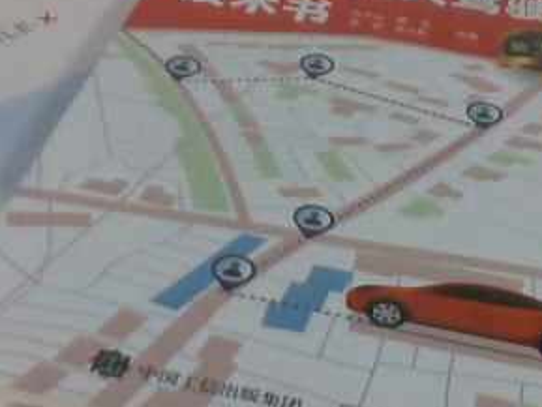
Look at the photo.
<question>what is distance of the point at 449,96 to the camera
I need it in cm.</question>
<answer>36.4 cm, roughly.</answer>
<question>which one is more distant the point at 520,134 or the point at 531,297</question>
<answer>The point at 520,134 is the more distant one.</answer>
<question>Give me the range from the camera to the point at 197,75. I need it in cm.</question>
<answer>Depth: 37.0 cm.</answer>
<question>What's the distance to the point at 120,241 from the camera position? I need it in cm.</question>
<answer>30.4 cm from the camera.</answer>
